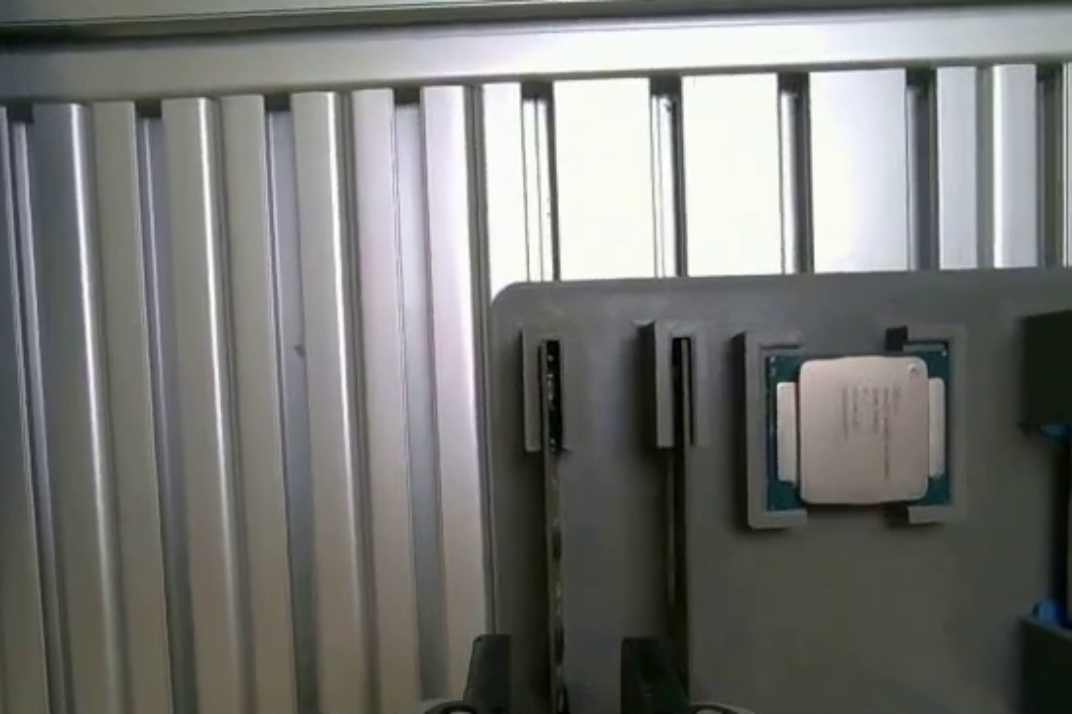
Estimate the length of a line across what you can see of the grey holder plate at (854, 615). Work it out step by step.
Actual span ~ 17.3 cm
Edge pixels: (496, 574), (1052, 561)
Span in pixels = sqrt((1052 - 496)**2 + (574 - 561)**2) = 556 px
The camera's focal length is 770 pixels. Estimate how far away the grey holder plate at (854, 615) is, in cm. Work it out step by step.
Distance from the camera = focal length * actual span / span in pixels = 770 * 17.3 / 556 = 24.0 cm
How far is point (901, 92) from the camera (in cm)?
23.9
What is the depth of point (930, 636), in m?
0.237
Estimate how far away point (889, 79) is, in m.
0.238
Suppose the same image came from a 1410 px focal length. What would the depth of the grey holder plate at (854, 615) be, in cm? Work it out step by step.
Distance from the camera = focal length * actual span / span in pixels = 1410 * 17.3 / 556 = 43.9 cm
